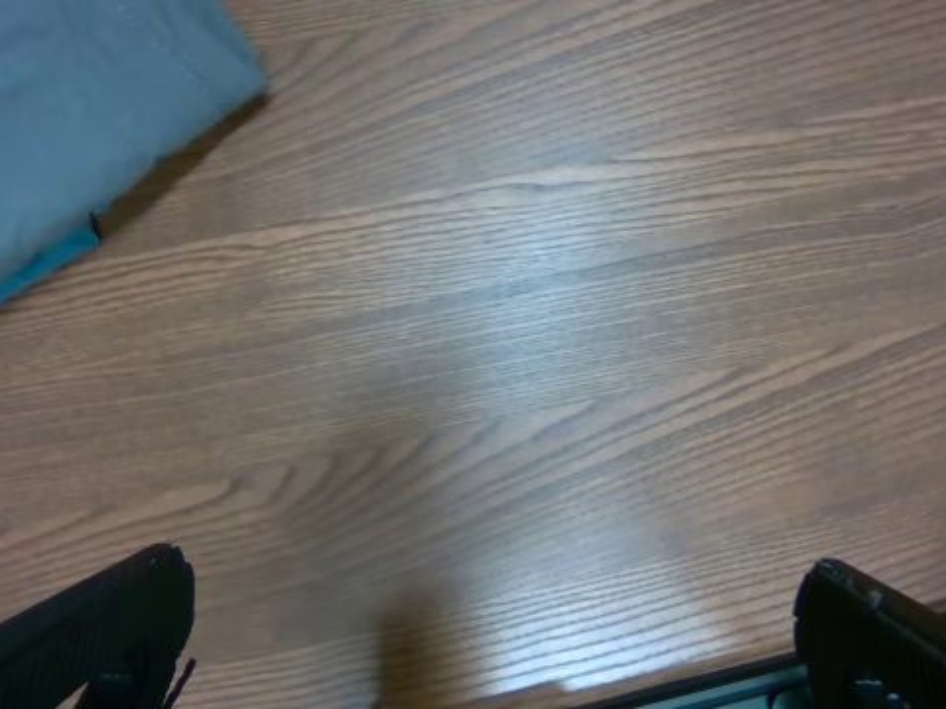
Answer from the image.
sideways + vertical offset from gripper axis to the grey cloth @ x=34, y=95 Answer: Left 25.8 cm, up 4.7 cm.
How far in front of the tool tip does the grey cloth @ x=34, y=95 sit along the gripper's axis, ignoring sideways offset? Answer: 30.8 cm.
